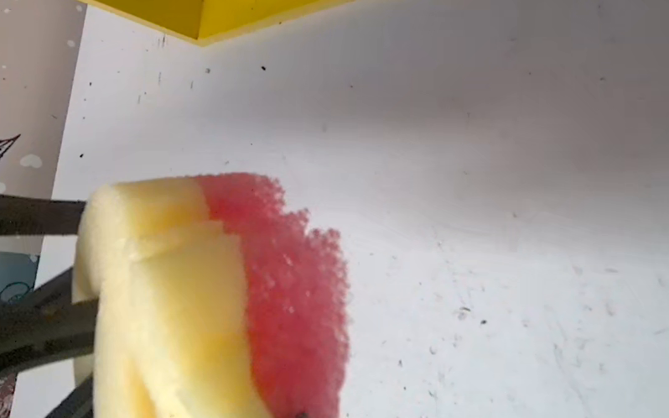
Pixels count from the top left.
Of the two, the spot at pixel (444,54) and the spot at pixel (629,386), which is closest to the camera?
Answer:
The spot at pixel (629,386)
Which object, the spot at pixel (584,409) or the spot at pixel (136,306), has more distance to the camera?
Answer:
The spot at pixel (584,409)
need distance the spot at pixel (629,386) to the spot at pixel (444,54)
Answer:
158 mm
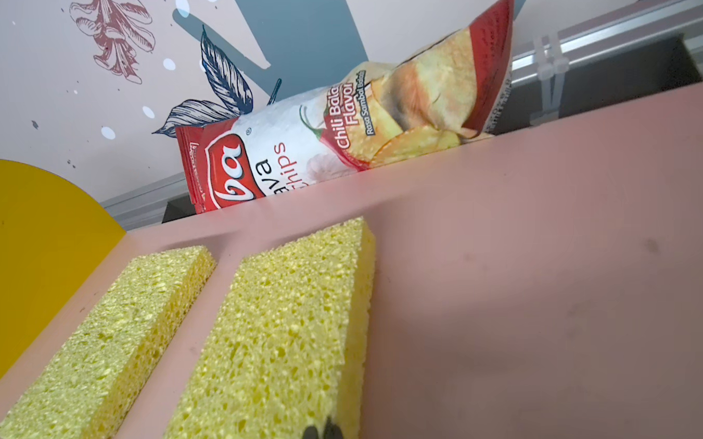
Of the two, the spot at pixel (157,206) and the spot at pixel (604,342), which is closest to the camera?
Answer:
The spot at pixel (604,342)
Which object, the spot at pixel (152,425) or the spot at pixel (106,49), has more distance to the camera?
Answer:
The spot at pixel (106,49)
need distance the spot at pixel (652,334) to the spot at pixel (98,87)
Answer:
466 mm
